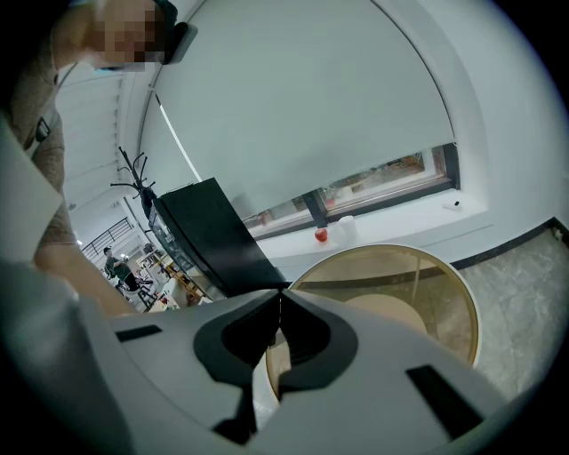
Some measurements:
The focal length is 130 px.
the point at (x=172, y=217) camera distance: 51.4 cm.
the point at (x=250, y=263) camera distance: 83.2 cm.
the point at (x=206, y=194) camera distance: 69.3 cm.
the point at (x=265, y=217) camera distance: 152.5 cm.
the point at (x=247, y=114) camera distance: 65.1 cm.
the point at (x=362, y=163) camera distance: 57.9 cm.
